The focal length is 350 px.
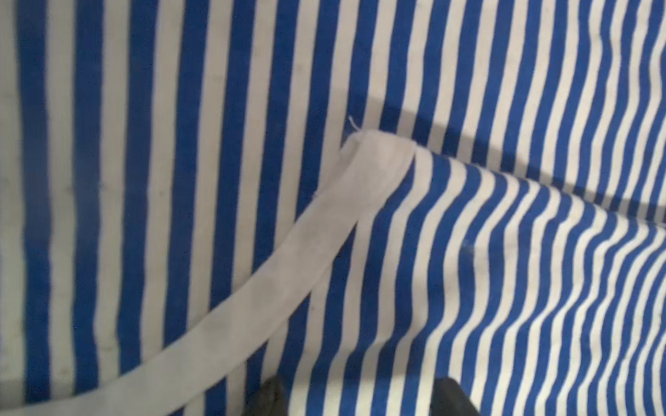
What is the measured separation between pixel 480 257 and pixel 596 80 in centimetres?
6.0

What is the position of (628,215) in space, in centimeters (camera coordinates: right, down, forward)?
(9.7, 0.2, 10.5)

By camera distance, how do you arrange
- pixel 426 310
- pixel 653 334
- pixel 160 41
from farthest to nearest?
1. pixel 653 334
2. pixel 426 310
3. pixel 160 41

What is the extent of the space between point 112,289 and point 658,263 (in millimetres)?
163

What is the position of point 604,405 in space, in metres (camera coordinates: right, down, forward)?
(0.103, 0.069, 0.124)

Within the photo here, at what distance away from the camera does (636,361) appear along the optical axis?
0.398 feet

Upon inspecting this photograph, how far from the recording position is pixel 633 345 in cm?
11.9

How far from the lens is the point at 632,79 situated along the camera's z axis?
3.79 inches

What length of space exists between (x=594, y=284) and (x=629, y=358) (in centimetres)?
3.9

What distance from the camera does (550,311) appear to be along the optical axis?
10.7 centimetres

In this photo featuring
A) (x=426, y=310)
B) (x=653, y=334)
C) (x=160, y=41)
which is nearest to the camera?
(x=160, y=41)

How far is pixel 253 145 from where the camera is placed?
3.26 inches

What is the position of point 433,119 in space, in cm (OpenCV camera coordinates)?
(2.6, -2.2, 8.9)

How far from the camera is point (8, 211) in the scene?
77mm

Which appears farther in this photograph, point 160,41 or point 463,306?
point 463,306

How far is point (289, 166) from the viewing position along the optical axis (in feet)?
0.279

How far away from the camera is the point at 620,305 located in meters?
0.113

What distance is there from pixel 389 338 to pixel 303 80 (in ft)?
0.224

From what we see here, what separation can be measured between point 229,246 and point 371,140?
4.1 centimetres

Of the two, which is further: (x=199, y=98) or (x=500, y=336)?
(x=500, y=336)

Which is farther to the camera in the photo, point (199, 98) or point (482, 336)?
point (482, 336)

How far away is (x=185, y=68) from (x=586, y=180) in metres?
0.113

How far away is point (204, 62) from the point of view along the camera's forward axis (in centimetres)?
7.8
